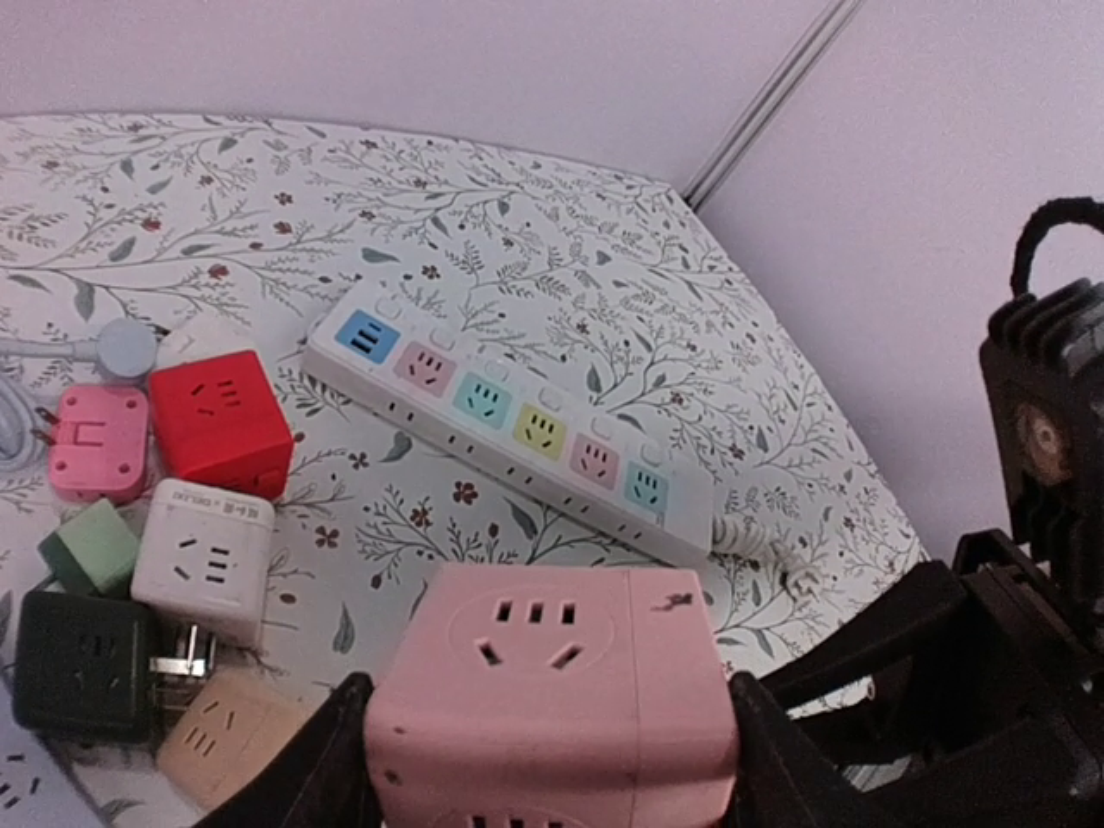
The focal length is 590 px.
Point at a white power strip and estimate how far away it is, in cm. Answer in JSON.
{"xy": [489, 413], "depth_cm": 36.8}
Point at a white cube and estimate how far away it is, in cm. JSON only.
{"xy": [200, 573], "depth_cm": 20.4}
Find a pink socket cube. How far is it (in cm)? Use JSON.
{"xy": [97, 452], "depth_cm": 24.0}
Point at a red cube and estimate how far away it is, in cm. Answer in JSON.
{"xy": [219, 426], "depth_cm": 24.3}
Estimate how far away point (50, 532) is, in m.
0.218
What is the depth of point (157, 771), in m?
0.186
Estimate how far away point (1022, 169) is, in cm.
50.4
